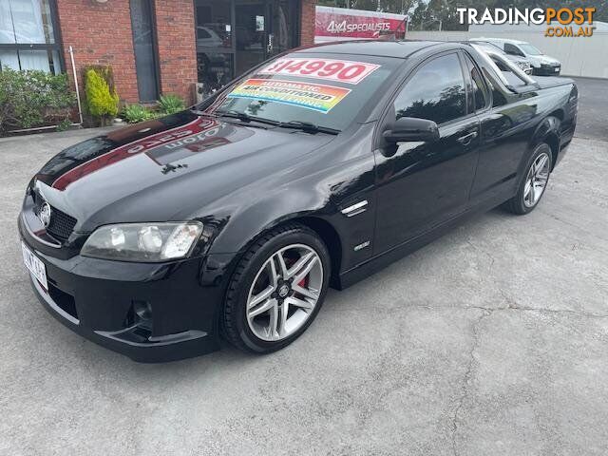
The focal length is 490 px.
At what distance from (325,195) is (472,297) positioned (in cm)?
144

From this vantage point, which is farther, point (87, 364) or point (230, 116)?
point (230, 116)

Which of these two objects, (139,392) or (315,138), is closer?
(139,392)

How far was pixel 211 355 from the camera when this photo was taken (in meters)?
2.67

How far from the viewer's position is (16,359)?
8.39ft

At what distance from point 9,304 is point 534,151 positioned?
172 inches

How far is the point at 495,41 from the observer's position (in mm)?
18656

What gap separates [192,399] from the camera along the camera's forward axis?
2.36 metres

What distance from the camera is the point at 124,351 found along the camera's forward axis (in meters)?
2.26

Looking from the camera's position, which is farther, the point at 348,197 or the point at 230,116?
the point at 230,116

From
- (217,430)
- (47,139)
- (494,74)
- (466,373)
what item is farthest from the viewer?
(47,139)

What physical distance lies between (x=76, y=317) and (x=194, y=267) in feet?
2.24

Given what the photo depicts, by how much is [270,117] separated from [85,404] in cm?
196

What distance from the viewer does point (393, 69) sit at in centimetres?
312

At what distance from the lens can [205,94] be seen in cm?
1027

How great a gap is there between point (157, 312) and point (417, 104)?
2.11 m

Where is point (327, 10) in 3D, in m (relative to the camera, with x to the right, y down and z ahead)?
(0.77, -7.15, 16.02)

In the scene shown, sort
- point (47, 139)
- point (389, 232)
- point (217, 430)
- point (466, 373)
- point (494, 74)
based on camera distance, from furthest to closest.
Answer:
point (47, 139) > point (494, 74) > point (389, 232) > point (466, 373) > point (217, 430)

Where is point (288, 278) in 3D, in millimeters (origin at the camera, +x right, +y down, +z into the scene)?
(-84, 273, 2607)

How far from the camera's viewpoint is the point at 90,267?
219cm

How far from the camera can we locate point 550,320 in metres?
3.12

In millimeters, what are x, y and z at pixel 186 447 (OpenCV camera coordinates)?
(-505, 947, 2094)

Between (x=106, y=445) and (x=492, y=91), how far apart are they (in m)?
3.56
